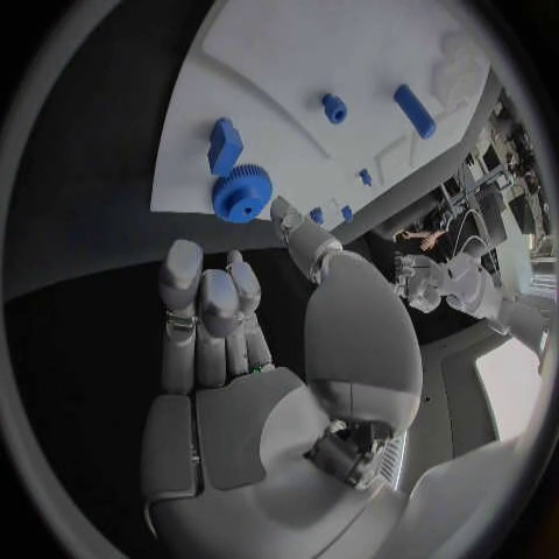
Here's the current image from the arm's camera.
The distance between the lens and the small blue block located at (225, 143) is 3 inches.
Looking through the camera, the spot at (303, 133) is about 4 inches away.
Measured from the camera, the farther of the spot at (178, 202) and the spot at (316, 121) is the spot at (178, 202).
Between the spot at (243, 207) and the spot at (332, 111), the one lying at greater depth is the spot at (243, 207).
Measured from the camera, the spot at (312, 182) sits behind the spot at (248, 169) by 2 inches.
